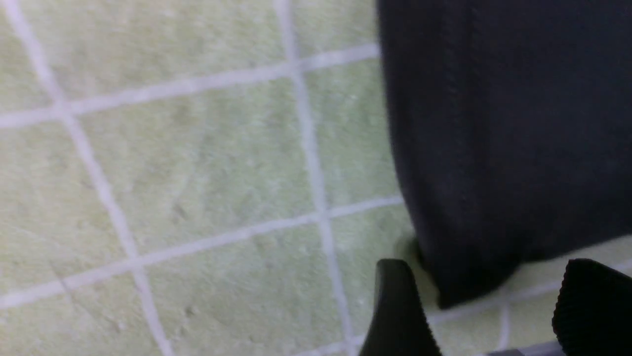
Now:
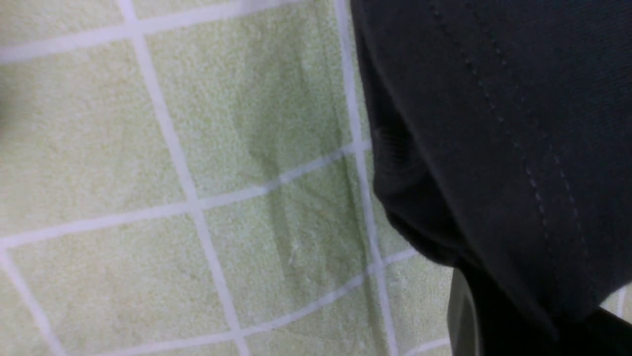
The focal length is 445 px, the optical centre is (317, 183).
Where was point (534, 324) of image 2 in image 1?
on the gripper
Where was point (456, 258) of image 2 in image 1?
on the gripper
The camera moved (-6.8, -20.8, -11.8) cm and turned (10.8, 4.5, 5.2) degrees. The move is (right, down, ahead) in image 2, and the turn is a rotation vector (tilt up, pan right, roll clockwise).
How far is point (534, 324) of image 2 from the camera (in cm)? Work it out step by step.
Same point in image 1: it moves with the camera, so can't triangulate
Depth ≈ 9.0 cm
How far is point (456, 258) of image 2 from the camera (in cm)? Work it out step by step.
Same point in image 1: it moves with the camera, so can't triangulate
Depth ≈ 11.0 cm
